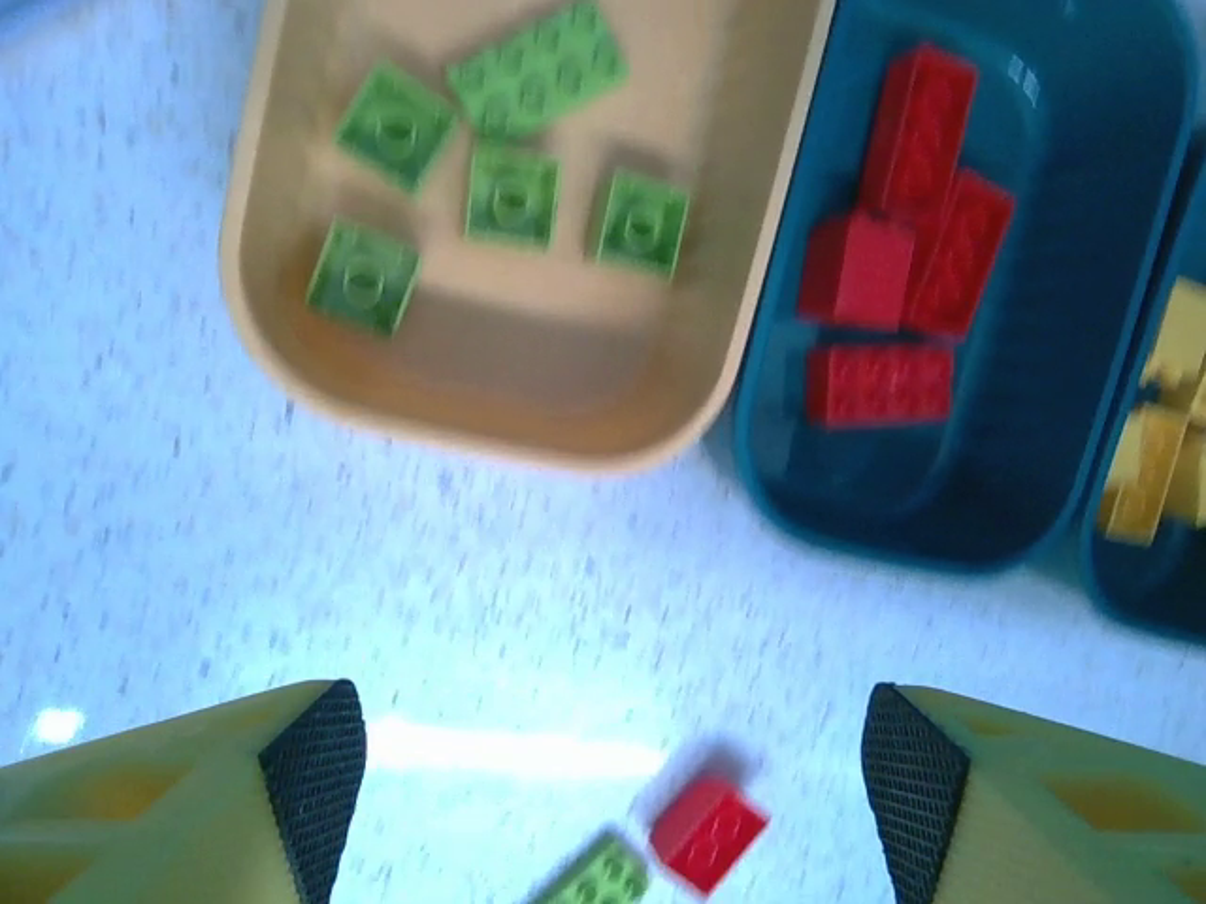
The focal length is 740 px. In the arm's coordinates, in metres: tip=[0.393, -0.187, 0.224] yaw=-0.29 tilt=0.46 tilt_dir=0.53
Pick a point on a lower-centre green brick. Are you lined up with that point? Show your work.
Lower-centre green brick: pixel (513, 183)
Spot straight below the gripper: (446, 465)
Gap right in the picture ≈ 0.024 m
Gap up in the picture ≈ 0.105 m
Picture right, in the arm's axes = (cos(yaw), sin(yaw)) = (cos(-0.29), sin(-0.29)) = (0.958, -0.286)
Picture up, in the arm's axes = (-sin(yaw), cos(yaw)) = (0.286, 0.958)
Move = gap right × picture right + gap up × picture up = 0.024 × (0.958, -0.286) + 0.105 × (0.286, 0.958) = (0.053, 0.094) m
Goal = tip + move = (0.393, -0.187) + (0.053, 0.094) = (0.446, -0.093) m
Length of the move = √(0.053² + 0.094²) = 0.108 m
Lined up (within 0.02 m)? 0.108 ≥ 0.02, so no
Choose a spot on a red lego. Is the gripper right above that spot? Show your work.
Red lego: pixel (701, 837)
Spot straight below the gripper: (446, 465)
Gap right in the picture ≈ 0.106 m
Gap up in the picture ≈ -0.172 m
Picture right, in the arm's axes = (cos(yaw), sin(yaw)) = (cos(-0.29), sin(-0.29)) = (0.958, -0.286)
Picture up, in the arm's axes = (-sin(yaw), cos(yaw)) = (0.286, 0.958)
Move = gap right × picture right + gap up × picture up = 0.106 × (0.958, -0.286) + (-0.172) × (0.286, 0.958) = (0.052, -0.195) m
Goal = tip + move = (0.393, -0.187) + (0.052, -0.195) = (0.445, -0.382) m
Length of the move = √(0.052² + (-0.195)²) = 0.202 m
Lined up (within 0.02 m)? 0.202 ≥ 0.02, so no
